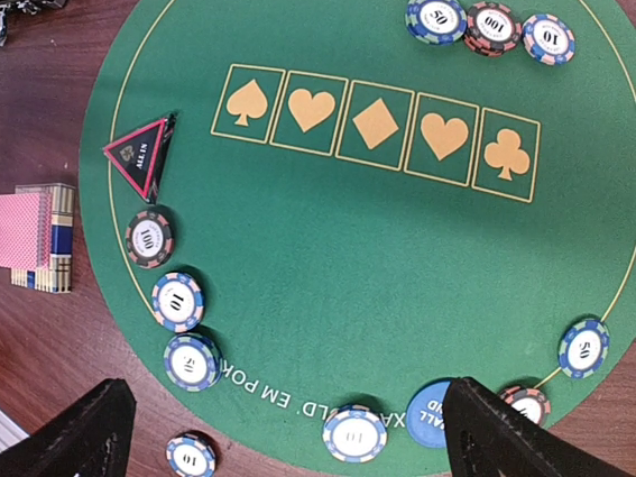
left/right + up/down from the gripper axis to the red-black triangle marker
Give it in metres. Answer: 0.109 m to the left; 0.014 m up
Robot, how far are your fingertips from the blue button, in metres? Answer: ~0.167 m
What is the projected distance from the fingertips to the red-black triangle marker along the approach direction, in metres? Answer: ~0.197 m
